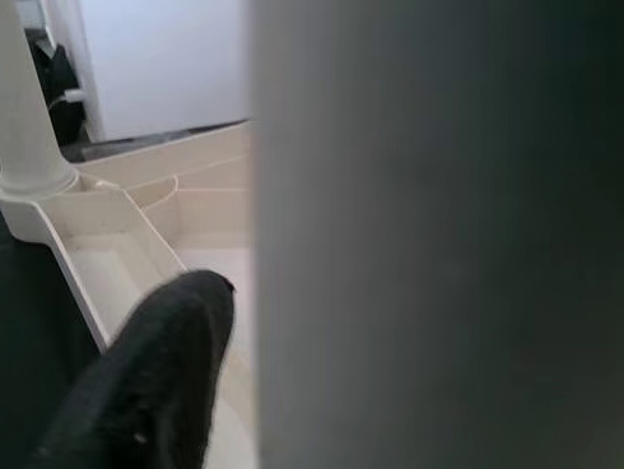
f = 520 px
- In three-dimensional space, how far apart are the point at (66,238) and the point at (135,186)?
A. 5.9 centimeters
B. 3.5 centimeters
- A
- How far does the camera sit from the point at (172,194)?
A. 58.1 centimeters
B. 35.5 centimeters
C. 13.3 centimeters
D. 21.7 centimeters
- B
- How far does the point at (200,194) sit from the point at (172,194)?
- 1.9 centimeters
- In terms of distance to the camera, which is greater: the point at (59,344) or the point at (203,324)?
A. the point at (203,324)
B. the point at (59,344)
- B
